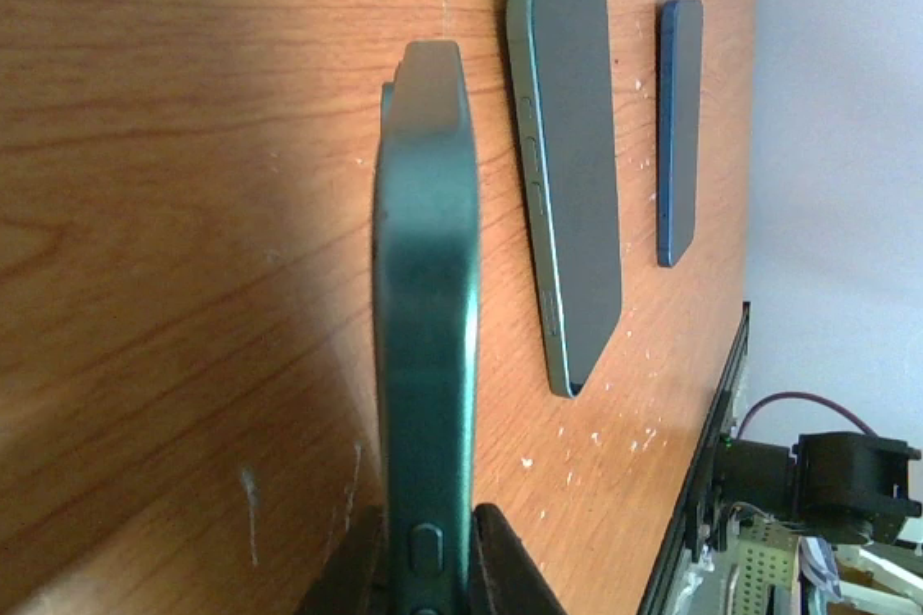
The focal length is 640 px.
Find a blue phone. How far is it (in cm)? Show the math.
Pixel: (681, 13)
Opposite edges: (674, 265), (682, 1)
Span in the image = sqrt((682 - 674)^2 + (265 - 1)^2) = 264 px
Real span ≈ 14.4 cm
Depth = focal length * real span / span in the image = 640 * 14.4 / 264 = 34.9 cm
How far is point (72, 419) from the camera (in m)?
0.086
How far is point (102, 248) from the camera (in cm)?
8.8
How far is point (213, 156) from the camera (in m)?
0.102
